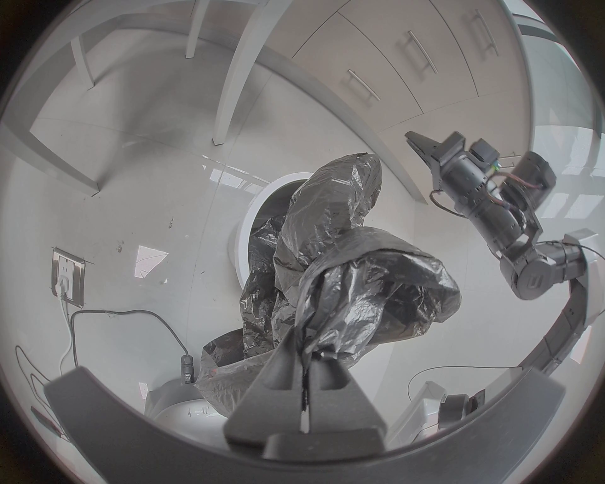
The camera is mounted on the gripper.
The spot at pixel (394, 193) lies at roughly 35.2 in from the camera.
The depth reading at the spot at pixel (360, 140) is 27.9 in.
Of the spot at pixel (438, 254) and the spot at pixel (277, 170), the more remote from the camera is the spot at pixel (438, 254).
